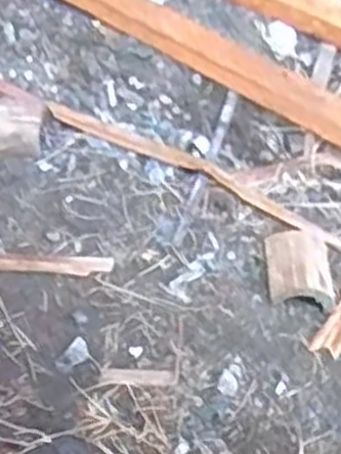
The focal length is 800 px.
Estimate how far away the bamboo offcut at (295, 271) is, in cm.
108.5
